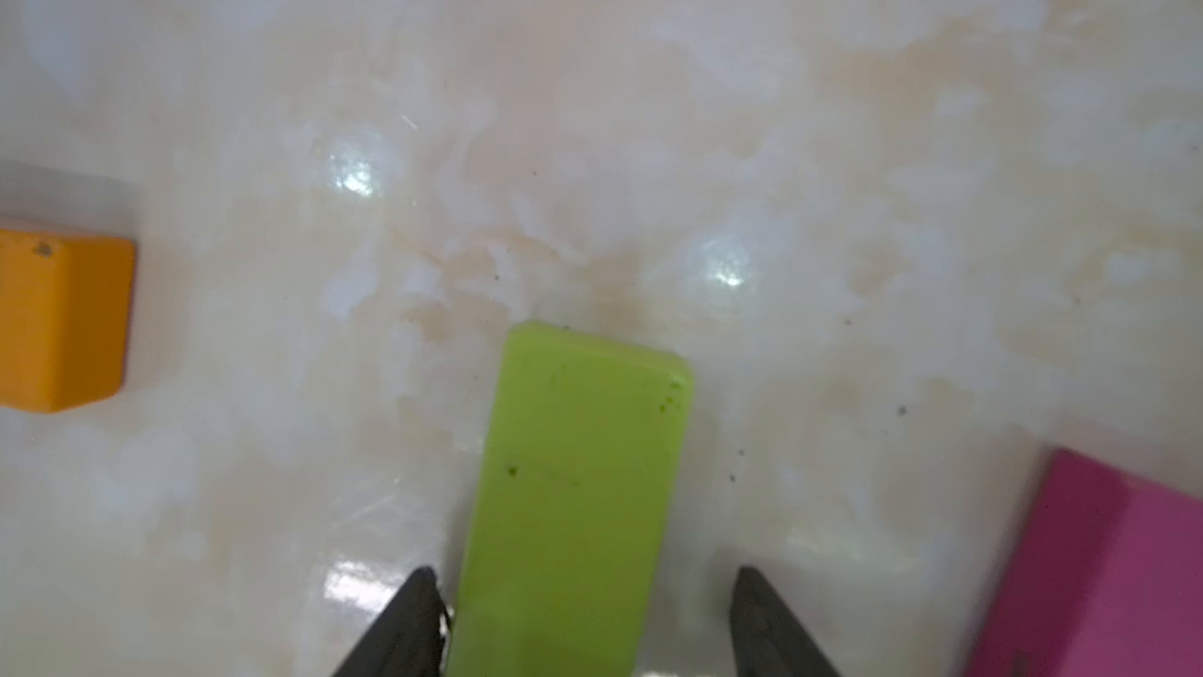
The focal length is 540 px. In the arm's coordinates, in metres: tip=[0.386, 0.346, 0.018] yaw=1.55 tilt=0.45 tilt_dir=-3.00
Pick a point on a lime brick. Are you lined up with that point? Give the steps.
Lime brick: at (575, 505)
Where the gripper would land: (599, 613)
Gap right in the picture ≈ -0.002 m
Gap up in the picture ≈ 0.023 m
Picture right, in the arm's axes = (cos(yaw), sin(yaw)) = (cos(1.55), sin(1.55)) = (0.021, 1.000)
Picture up, in the arm's axes = (-sin(yaw), cos(yaw)) = (-1.000, 0.021)
Move = gap right · picture right + gap up · picture up = -0.002 · (0.021, 1.000) + 0.023 · (-1.000, 0.021) = (-0.023, -0.002) m
Goal = tip + move = (0.386, 0.346) + (-0.023, -0.002) = (0.363, 0.344) m
Distance to move = √((-0.023)² + (-0.002)²) = 0.023 m
Lined up (within 0.02 m)? 0.023 ≥ 0.02, so no
